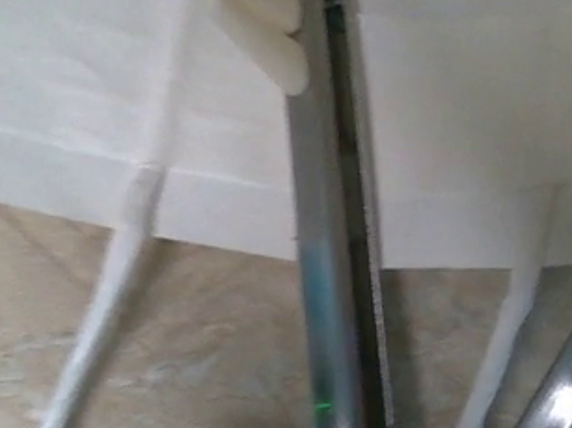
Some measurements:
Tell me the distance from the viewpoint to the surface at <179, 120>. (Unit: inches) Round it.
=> ~6 inches.
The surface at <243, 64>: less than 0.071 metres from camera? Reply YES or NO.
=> NO.
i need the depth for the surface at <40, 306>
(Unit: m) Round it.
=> ~0.14 metres.
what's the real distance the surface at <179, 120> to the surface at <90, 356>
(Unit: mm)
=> ~51 millimetres.
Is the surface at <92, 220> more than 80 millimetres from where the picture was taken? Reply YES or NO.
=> YES.
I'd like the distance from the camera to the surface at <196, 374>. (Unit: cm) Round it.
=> ~14 centimetres.
